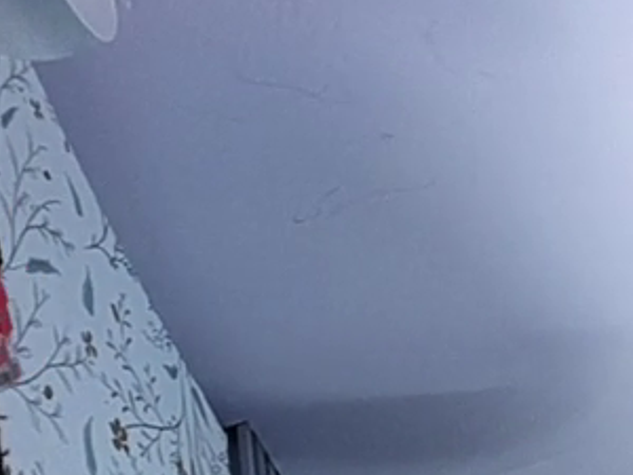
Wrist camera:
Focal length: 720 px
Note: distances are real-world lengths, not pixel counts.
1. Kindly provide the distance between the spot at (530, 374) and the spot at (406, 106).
It comes to 0.281m.
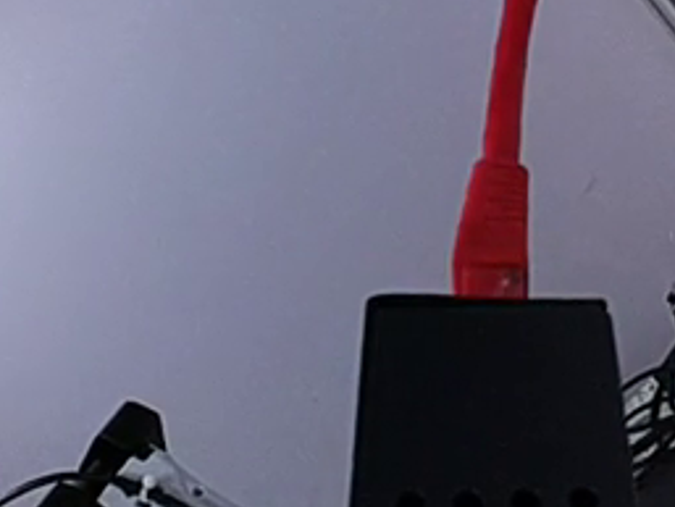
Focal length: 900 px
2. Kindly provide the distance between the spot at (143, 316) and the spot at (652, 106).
It comes to 0.570m.
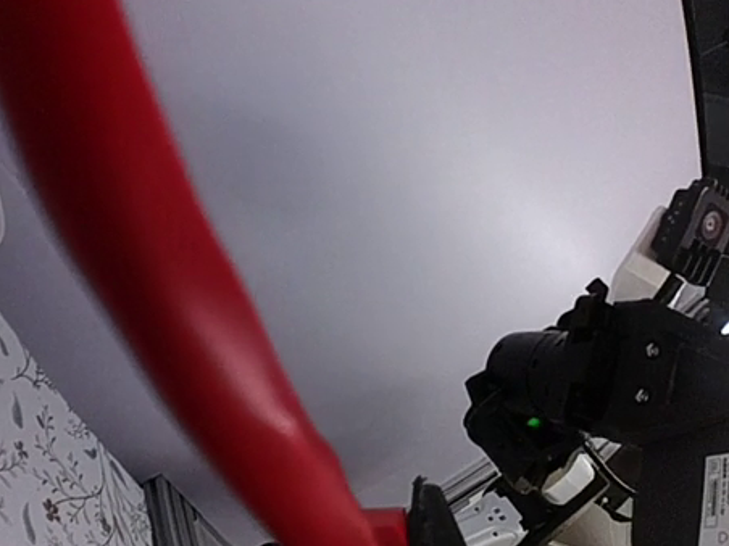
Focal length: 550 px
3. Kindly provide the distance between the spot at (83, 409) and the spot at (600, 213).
It comes to 0.696m.
